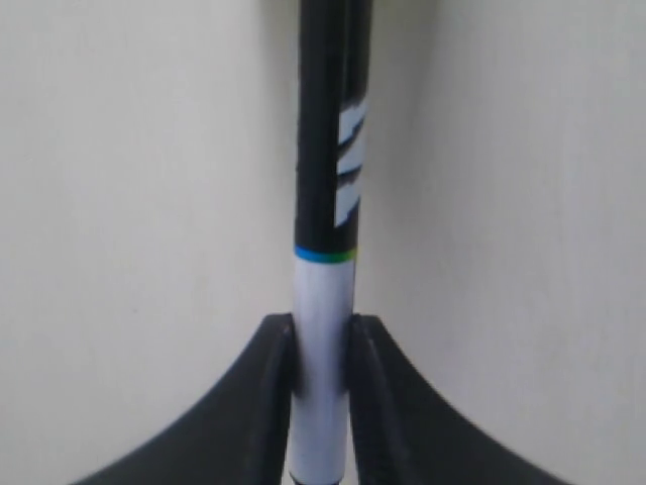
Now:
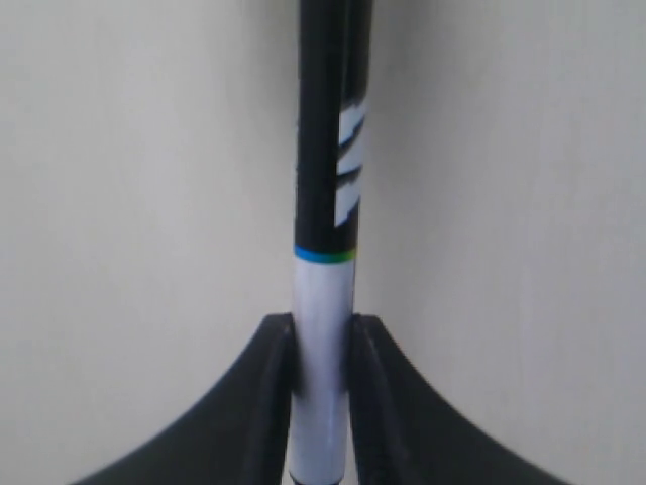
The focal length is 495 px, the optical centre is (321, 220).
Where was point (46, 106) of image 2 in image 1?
[64, 20]
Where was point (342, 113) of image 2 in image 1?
moved
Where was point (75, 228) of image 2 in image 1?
[89, 149]
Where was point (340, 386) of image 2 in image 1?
moved
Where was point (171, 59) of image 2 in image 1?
out of view
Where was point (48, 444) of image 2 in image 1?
[53, 402]
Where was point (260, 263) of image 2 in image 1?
[283, 158]
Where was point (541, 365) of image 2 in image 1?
[590, 227]
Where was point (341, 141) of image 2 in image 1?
moved
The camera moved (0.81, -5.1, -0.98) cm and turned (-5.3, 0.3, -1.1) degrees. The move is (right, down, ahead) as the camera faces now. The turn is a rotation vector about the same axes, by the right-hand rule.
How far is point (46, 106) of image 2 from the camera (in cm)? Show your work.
Same point in image 1: (64, 20)
Lens distortion: small
With the camera's turn undone = (64, 20) rotated by (5.3, -0.3, 1.1) degrees = (54, -41)
Disparity in y = -41 − 106 = -147 px
Pixels from centre = -41 − 220 = -261 px
Depth = (focal length × move down − pixels from centre × move ahead) ÷ disparity = (495 × (-5.1) − (-261) × (-0.98)) ÷ (-147) = (-2524.5 − 255.78) ÷ (-147) = -2780.28 ÷ (-147) = 18.9 cm
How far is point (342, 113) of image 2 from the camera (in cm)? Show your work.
Same point in image 1: it moved, so can't triangulate
Depth by eye ≈ 9.5 cm
